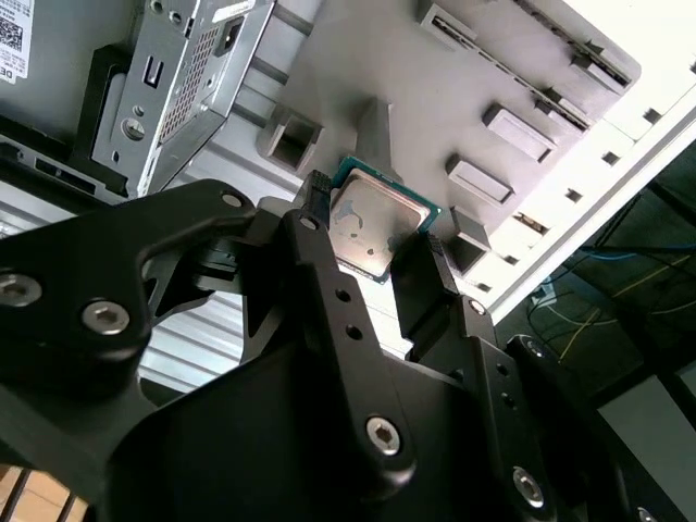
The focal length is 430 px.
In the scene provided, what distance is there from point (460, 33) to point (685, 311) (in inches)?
66.21

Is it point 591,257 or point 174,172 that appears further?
point 591,257

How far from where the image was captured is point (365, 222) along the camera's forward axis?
0.147 metres

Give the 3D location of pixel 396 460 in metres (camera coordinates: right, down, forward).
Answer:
(0.007, 0.029, 0.061)

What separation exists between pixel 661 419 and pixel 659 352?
41.8 cm

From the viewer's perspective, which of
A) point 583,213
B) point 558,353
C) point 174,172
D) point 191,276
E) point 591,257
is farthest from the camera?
point 558,353

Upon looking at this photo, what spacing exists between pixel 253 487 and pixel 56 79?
0.198 m

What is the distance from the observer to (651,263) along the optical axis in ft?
4.526

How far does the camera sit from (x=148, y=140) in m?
0.179

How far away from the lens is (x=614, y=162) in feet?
1.162

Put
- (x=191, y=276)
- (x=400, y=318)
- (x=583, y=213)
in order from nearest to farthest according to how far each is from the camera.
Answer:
(x=191, y=276) → (x=400, y=318) → (x=583, y=213)

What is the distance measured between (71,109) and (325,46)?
18.3cm

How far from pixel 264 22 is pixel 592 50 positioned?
224mm

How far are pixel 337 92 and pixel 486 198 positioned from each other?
0.485 ft

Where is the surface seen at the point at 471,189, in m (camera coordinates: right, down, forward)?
(0.103, -0.057, 0.354)

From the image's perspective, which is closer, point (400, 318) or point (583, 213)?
point (400, 318)

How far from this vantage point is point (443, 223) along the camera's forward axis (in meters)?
0.386

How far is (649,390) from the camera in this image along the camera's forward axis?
1614mm

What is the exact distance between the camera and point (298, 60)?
1.035 ft

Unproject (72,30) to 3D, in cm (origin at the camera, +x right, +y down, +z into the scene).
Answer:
(-10.9, -9.1, 17.0)

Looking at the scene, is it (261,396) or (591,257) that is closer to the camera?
(261,396)

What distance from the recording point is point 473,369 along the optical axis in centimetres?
9.5

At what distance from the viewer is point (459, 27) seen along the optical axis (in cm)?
27.7
